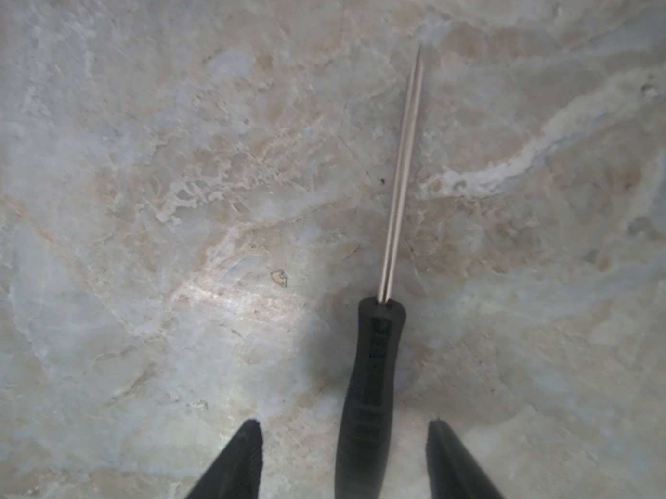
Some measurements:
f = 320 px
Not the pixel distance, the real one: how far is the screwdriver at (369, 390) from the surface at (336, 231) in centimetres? 4.9 cm
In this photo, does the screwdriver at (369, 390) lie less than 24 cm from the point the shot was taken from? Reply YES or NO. YES
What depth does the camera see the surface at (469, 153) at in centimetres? 9.5 cm
